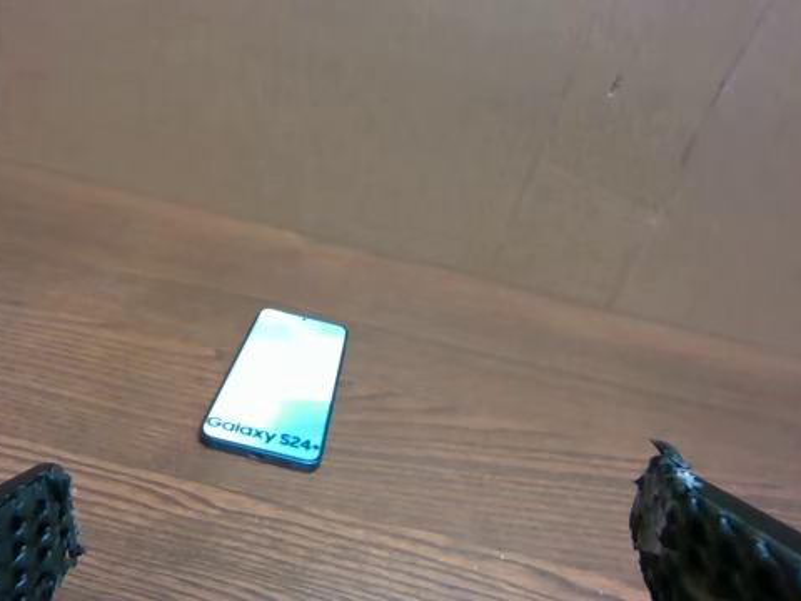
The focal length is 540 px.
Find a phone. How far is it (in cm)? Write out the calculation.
Pixel: (271, 411)
Opposite edges: (229, 374), (332, 401)
Size in the image = sqrt((332 - 229)**2 + (401 - 374)**2) = 106 px
Real size ~ 7.1 cm
Depth = focal length * real size / size in the image = 540 * 7.1 / 106 = 36.2 cm
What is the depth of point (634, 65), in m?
0.51
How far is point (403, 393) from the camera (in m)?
0.40
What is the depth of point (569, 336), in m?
0.54
